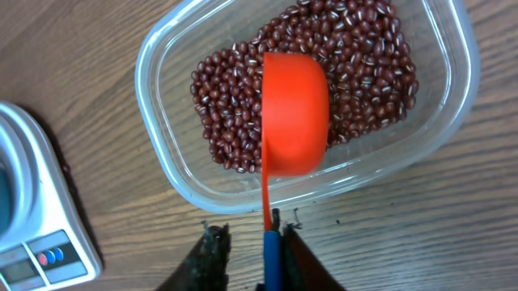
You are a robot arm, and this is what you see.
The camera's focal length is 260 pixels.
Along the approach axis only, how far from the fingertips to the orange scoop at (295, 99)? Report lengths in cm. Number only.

4.7

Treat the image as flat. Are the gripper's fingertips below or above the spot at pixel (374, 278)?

above

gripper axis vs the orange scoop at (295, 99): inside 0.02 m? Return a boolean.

false

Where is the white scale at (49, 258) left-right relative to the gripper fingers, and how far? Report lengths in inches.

left: 8.9

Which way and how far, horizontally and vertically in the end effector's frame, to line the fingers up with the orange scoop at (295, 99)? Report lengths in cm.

right: 1.8 / up: 3.9

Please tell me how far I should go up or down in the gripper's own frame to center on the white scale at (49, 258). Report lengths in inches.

down: 6.3

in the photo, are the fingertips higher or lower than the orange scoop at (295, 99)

lower

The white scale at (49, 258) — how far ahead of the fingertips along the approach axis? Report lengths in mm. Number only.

132

